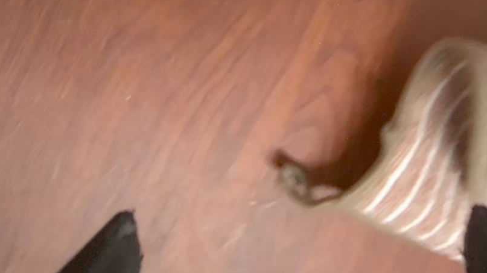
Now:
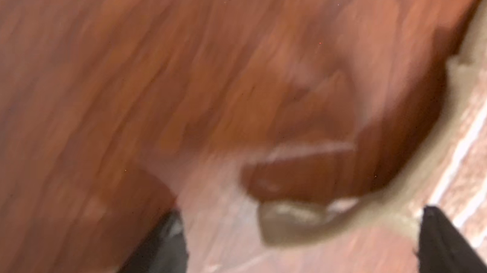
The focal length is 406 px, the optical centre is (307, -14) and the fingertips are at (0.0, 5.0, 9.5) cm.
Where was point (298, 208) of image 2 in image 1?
[298, 184]
